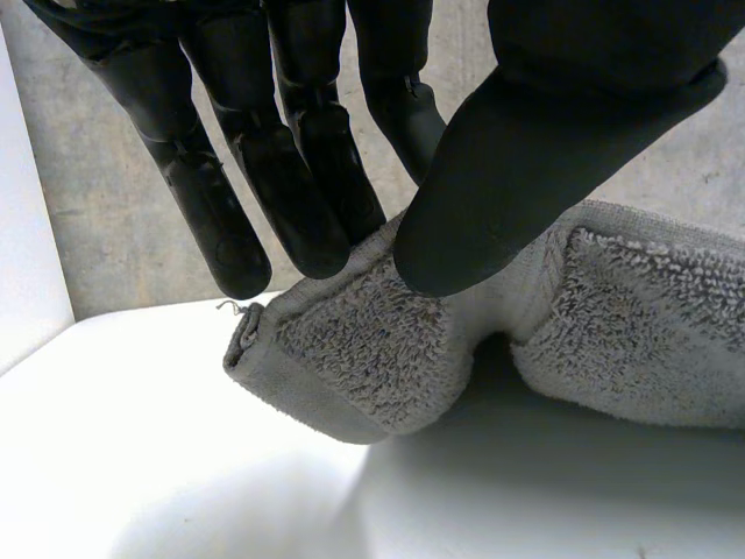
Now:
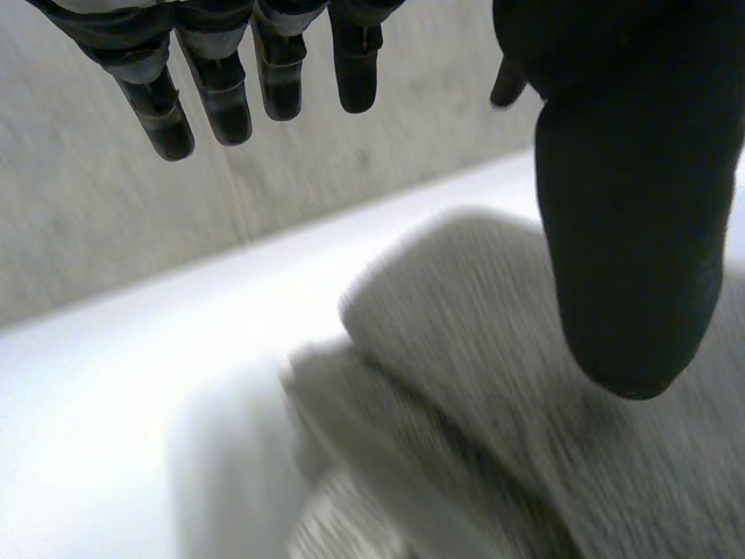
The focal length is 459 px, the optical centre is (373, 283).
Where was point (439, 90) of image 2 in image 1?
[690, 156]
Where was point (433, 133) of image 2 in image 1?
[673, 197]
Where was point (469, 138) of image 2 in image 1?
[709, 209]
